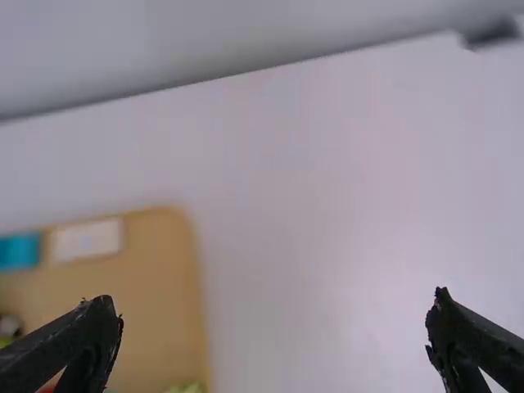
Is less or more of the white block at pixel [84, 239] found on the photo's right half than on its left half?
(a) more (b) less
(b) less
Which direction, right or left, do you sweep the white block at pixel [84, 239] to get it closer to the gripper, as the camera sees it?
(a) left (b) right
(b) right
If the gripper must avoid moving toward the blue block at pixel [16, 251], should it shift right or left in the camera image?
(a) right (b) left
(a) right
